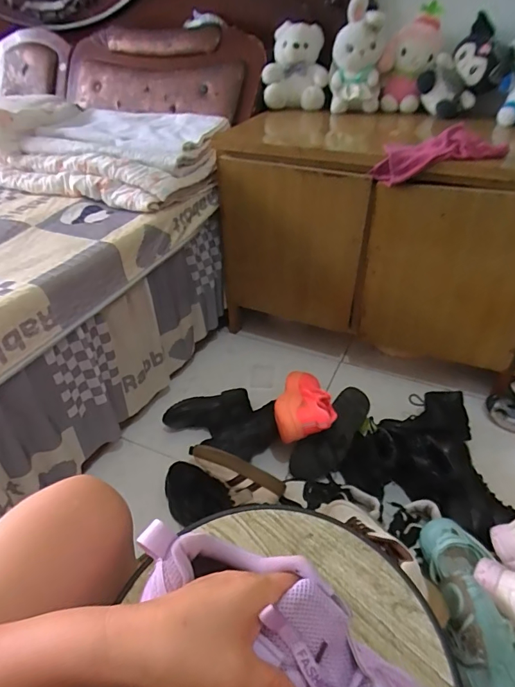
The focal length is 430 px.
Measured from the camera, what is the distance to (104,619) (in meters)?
0.25

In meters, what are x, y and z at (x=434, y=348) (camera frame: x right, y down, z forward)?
(0.432, 0.012, 1.053)

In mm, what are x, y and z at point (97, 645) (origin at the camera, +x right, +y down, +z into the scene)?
(-87, 165, 235)

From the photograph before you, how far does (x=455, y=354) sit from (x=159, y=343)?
0.71 m

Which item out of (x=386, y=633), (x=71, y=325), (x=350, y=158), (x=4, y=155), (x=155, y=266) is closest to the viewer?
(x=386, y=633)

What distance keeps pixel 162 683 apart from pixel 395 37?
1.30m

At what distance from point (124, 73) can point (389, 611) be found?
1455 mm

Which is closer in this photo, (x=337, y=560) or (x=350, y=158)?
(x=337, y=560)

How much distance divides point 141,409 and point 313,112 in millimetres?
922

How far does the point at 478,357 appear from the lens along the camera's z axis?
102.0cm

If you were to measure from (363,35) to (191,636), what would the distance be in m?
1.25

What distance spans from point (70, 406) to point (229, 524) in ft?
1.72

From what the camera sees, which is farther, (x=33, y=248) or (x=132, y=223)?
(x=132, y=223)

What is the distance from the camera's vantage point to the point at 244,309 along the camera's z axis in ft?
4.17

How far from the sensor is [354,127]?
1162mm

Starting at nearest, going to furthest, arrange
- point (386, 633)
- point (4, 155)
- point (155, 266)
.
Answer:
1. point (386, 633)
2. point (155, 266)
3. point (4, 155)

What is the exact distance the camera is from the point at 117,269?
86.1cm

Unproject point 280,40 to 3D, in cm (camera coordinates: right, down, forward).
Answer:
(6.1, -79.6, 113.1)

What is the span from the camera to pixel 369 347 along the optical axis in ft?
3.72

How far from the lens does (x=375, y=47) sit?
3.489 feet

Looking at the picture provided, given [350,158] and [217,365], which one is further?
[217,365]

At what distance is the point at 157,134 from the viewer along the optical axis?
3.557ft

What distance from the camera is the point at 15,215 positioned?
3.092 feet
